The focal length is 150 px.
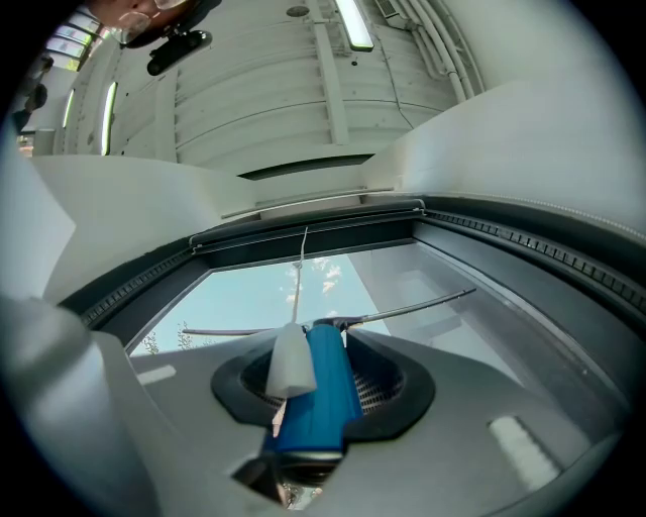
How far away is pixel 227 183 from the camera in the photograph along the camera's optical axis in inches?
24.63

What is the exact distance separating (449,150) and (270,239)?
1.663 feet

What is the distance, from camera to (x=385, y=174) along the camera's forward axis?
26.16 inches

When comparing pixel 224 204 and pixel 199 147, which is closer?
pixel 224 204

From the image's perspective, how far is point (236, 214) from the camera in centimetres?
58.0

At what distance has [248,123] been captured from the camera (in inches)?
40.96

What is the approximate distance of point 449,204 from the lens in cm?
30.4

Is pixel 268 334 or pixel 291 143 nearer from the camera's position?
pixel 268 334

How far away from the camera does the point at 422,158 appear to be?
15.26 inches

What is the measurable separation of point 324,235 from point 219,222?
0.48 meters

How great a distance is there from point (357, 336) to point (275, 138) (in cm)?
155.5

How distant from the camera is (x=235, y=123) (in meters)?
1.02

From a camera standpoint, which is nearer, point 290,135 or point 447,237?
point 447,237

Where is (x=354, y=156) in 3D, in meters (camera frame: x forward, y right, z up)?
(1.060, 0.228, 0.768)

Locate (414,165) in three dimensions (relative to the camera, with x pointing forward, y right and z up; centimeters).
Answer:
(43.6, 30.4, 30.6)

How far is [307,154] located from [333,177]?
0.921 ft

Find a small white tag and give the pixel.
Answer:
(292, 363)

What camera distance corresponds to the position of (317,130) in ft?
3.68
